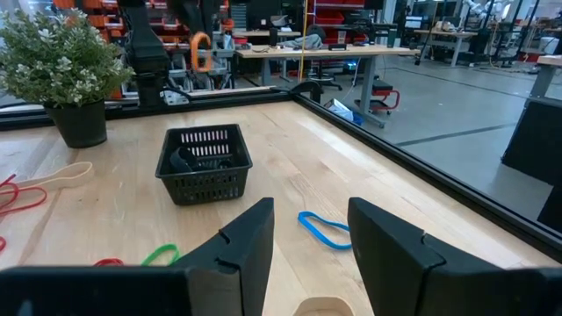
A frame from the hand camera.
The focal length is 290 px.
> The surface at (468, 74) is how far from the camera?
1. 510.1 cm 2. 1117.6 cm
1
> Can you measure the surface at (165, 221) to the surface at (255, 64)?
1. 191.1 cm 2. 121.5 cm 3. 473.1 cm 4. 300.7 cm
4
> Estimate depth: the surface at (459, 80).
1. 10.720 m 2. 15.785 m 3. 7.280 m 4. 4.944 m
4
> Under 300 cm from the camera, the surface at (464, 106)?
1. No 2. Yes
1
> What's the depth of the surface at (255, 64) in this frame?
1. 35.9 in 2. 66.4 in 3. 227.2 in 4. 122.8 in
4
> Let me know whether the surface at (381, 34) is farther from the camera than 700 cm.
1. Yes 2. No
2
